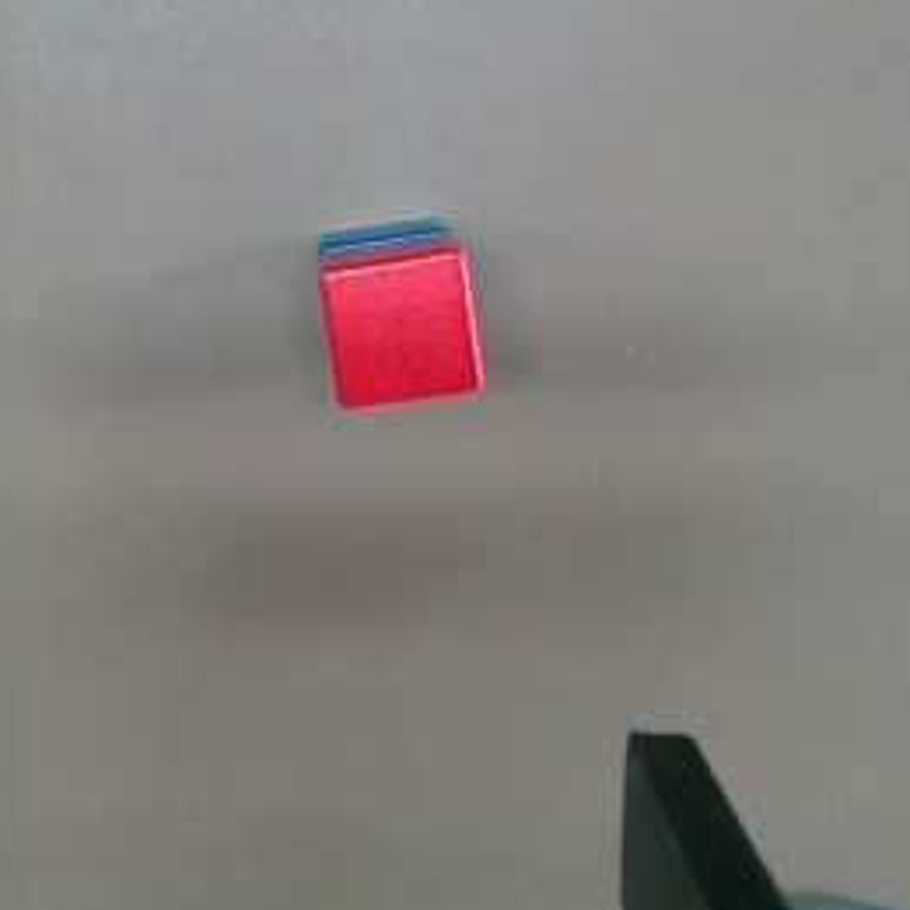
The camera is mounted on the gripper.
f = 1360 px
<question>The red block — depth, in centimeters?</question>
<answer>46.5 cm</answer>
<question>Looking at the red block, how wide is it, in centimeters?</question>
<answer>5.2 cm</answer>
